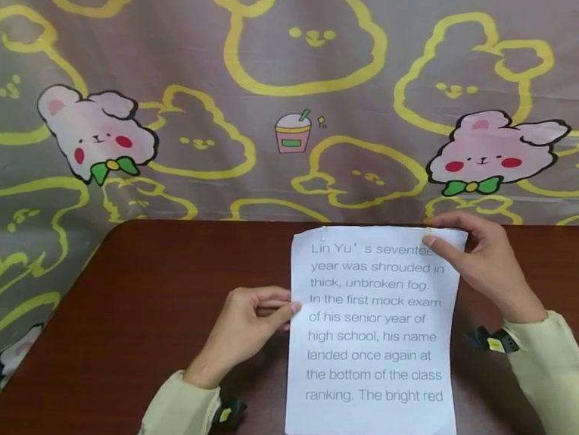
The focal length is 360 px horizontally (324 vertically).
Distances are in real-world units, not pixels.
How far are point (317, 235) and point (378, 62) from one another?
0.811 feet

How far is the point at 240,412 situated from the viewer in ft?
1.513

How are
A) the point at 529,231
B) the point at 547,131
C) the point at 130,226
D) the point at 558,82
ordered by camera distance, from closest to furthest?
1. the point at 558,82
2. the point at 547,131
3. the point at 529,231
4. the point at 130,226

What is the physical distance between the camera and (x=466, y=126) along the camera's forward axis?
0.494 m

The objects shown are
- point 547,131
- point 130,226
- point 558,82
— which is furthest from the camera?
point 130,226

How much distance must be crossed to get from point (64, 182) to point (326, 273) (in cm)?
40.8

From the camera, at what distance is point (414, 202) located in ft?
2.122

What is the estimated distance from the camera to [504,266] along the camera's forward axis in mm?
358

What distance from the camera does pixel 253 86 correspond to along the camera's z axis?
18.61 inches

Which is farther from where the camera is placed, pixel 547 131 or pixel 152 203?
pixel 152 203

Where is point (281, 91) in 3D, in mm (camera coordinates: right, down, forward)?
(-11, -191, 480)

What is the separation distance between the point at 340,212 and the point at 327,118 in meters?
0.232

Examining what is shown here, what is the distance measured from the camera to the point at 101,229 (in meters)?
0.739

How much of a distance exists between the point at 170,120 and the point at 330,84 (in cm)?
25.5

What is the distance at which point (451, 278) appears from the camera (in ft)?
1.419

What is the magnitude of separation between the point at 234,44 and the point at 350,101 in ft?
0.549

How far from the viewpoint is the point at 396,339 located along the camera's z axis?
0.467 meters

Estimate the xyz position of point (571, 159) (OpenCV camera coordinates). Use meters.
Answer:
(0.434, -0.099, 0.494)

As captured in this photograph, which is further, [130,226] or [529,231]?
[130,226]

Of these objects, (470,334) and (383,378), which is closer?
(470,334)

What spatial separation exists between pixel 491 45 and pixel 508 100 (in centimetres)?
9.2

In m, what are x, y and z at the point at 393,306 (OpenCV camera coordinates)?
(0.136, 0.129, 0.460)

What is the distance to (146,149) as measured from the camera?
607 mm
